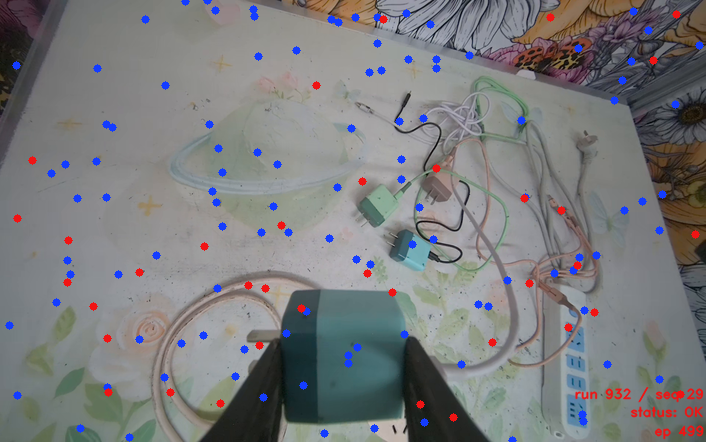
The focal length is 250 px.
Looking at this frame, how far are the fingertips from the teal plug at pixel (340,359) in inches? 0.5
